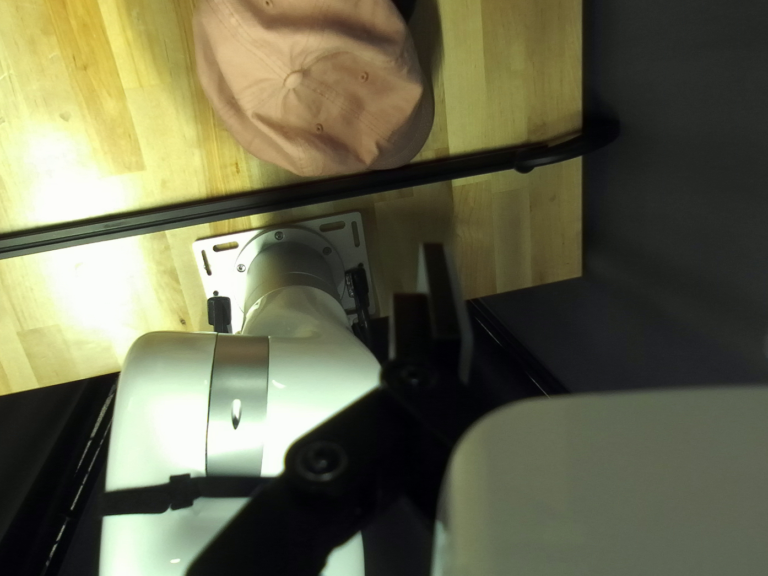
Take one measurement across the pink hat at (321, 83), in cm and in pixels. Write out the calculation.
Real size: about 18.4 cm
Edge pixels: (200, 83), (422, 83)
Size in the image = 422 - 200 = 222 px
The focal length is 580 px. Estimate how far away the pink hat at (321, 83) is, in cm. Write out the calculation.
Depth = focal length * real size / size in the image = 580 * 18.4 / 222 = 48.1 cm
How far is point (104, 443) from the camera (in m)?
1.218
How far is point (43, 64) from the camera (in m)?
0.557
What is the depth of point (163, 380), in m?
0.358
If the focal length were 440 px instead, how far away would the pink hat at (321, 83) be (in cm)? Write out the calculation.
Depth = focal length * real size / size in the image = 440 * 18.4 / 222 = 36.5 cm
